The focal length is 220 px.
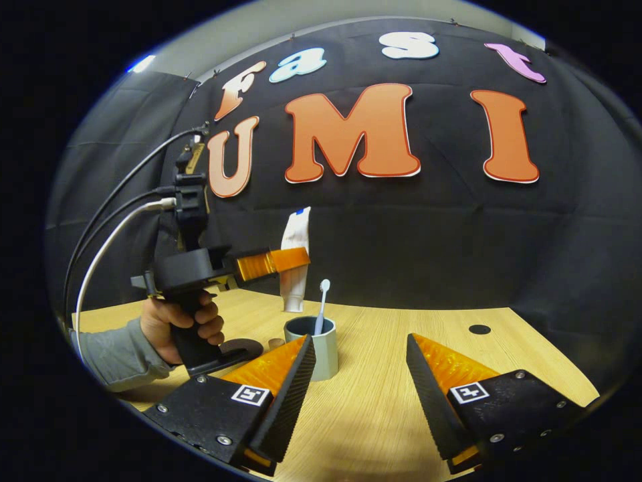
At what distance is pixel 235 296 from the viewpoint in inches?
28.50

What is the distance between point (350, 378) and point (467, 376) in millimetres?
294

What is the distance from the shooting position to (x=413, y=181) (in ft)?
1.451

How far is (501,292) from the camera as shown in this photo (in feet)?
1.280

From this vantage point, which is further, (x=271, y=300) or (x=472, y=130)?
(x=271, y=300)

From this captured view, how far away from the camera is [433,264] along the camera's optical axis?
0.468 meters

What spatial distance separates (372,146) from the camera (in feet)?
1.516

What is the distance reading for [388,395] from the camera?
0.761ft

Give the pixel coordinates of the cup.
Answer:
(318, 348)

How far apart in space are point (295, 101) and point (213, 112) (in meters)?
0.509

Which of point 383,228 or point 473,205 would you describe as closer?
point 473,205

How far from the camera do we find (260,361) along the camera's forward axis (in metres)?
0.105

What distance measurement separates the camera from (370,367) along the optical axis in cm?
31.5

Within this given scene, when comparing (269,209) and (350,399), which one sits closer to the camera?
(350,399)

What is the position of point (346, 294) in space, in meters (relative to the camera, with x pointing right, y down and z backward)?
(0.072, 0.175, -0.598)

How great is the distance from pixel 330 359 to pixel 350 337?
158 mm

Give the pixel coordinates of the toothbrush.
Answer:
(322,304)

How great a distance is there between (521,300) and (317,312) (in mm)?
587

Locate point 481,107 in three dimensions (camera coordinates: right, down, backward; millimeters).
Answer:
(363, -379, -305)
